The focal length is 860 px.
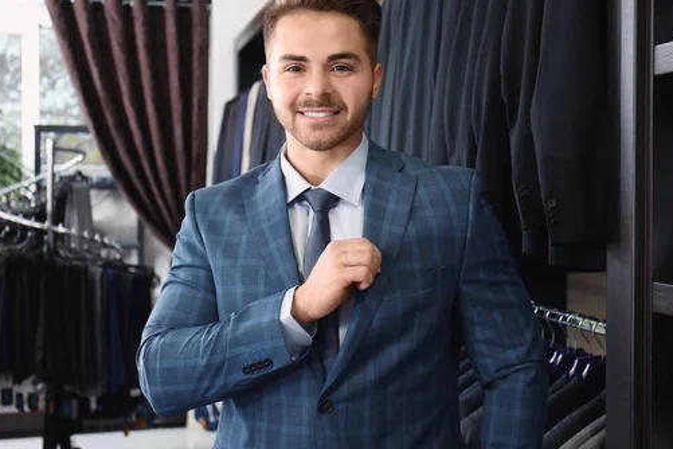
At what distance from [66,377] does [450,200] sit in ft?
9.22

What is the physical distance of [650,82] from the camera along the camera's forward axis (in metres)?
1.38

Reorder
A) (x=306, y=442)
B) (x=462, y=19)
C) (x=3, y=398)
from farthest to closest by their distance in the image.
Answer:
1. (x=3, y=398)
2. (x=462, y=19)
3. (x=306, y=442)

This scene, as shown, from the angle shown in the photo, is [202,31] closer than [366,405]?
No

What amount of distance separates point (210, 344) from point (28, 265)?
273cm

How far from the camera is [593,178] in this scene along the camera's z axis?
145 cm

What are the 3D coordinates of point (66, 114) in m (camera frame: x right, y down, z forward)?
(-1.55, -0.63, 4.96)

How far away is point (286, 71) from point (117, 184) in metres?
3.81

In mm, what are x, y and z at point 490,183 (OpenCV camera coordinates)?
(305, -81, 1700)

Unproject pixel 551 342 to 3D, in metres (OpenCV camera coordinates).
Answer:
(0.50, 0.27, 2.01)

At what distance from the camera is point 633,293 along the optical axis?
1.40 metres

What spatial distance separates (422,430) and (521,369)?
0.56 feet

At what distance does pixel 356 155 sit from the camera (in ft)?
4.32

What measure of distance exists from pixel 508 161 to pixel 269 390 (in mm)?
733

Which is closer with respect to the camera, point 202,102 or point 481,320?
point 481,320

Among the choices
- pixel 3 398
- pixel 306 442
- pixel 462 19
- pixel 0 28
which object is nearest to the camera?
pixel 306 442

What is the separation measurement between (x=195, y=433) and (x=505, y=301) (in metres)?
3.82

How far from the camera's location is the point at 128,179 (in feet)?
16.0

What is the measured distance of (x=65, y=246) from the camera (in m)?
3.97

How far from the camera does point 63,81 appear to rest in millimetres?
4964

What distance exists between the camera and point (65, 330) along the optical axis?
3.68 m

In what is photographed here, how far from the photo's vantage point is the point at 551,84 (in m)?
1.48

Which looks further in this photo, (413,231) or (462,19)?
(462,19)
